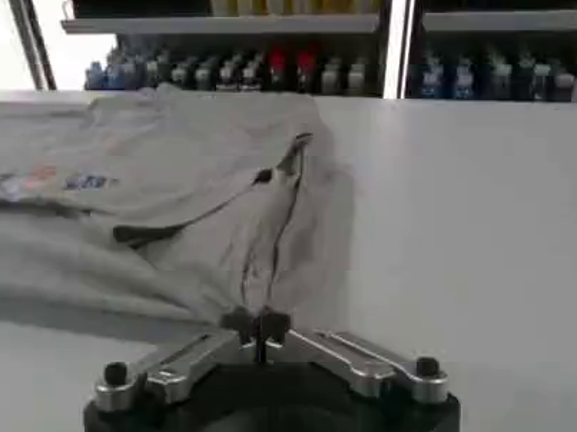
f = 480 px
Which is farther out, the shirt at <110, 186> or the surface at <13, 76>?
The surface at <13, 76>.

Which is farther out, the surface at <65, 262> or the surface at <173, 25>?
The surface at <173, 25>.

Which is farther out, the surface at <561, 303> or the surface at <431, 235>?
The surface at <431, 235>.

Which is farther out, the surface at <557, 236> or the surface at <73, 57>?
The surface at <73, 57>.

Roughly how far is the shirt at <110, 186> from the surface at <561, 303> in the actual scene?
12 inches.

